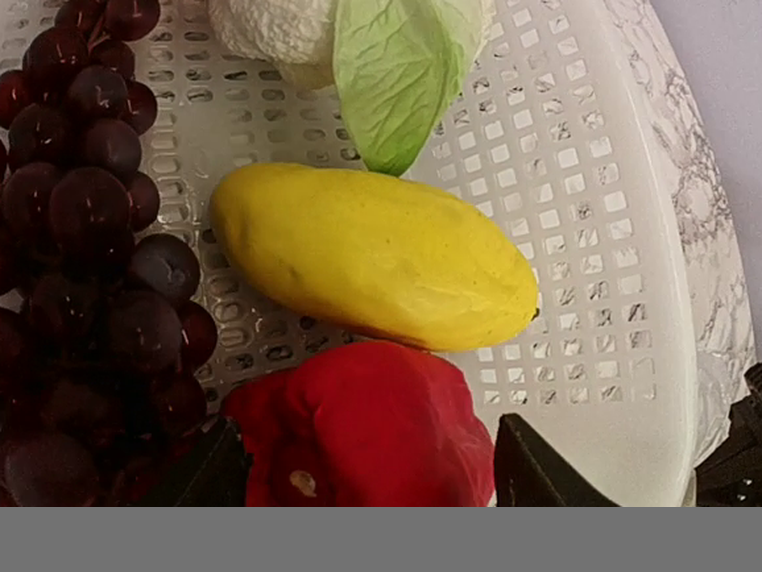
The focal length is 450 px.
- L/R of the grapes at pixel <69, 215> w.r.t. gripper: left
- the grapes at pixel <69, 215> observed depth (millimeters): 87
